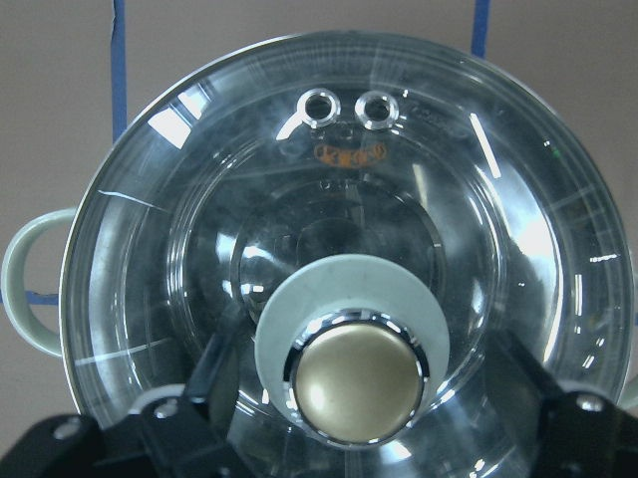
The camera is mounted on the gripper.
Q1. Compute the depth of the surface at (x=612, y=24) in camera coordinates.
A1. It's roughly 12.0 in from the lens.

Q2. Give me the depth of the surface at (x=566, y=87).
A2. Its depth is about 12.2 in.

Q3. Tell me how far into the scene the surface at (x=22, y=217) sits, measured from the camera.
A3. I'd say 12.7 in.

Q4. So how far away from us is the surface at (x=12, y=85) in this picture?
A4. The depth is 12.2 in.

